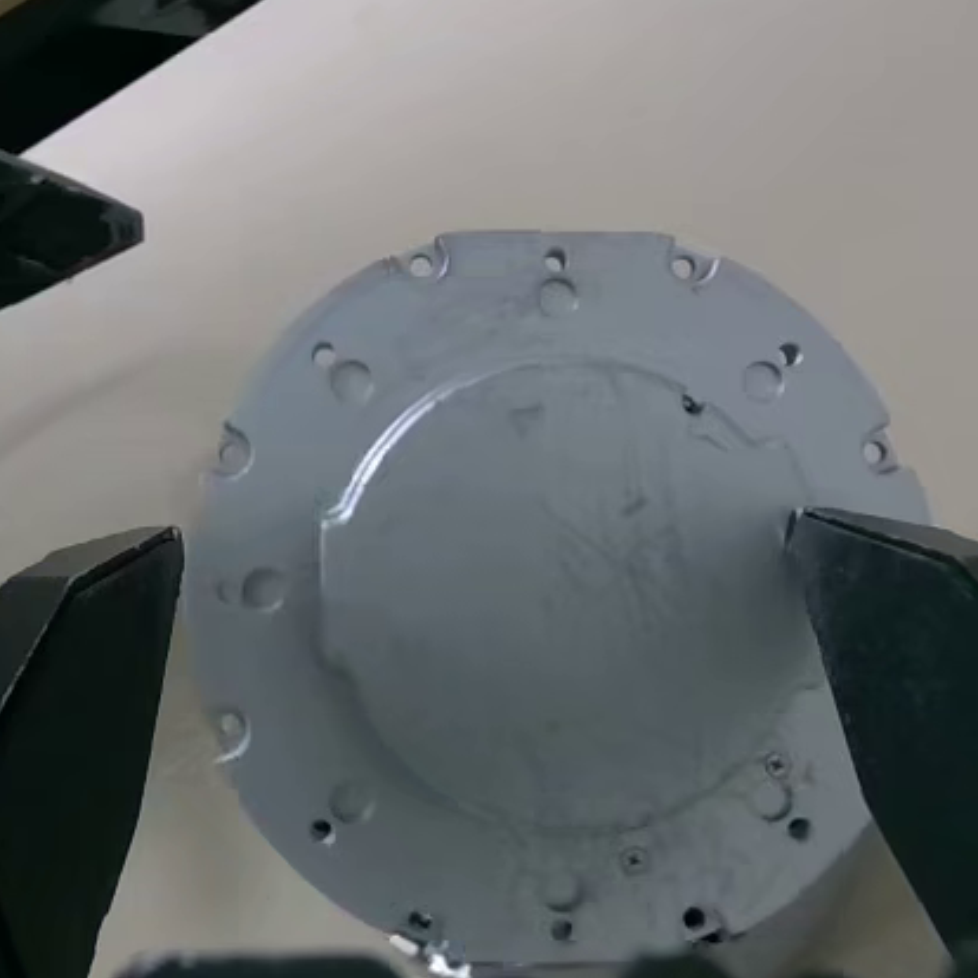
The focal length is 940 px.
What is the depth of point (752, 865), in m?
0.10
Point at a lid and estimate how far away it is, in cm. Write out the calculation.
Pixel: (542, 591)
Edges: (557, 232), (557, 962)
Span in the image = 962 - 232 = 730 px
Actual span ~ 7.7 cm
Distance = focal length * actual span / span in the image = 940 * 7.7 / 730 = 9.9 cm
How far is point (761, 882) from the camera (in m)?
0.10
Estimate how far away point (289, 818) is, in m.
0.10
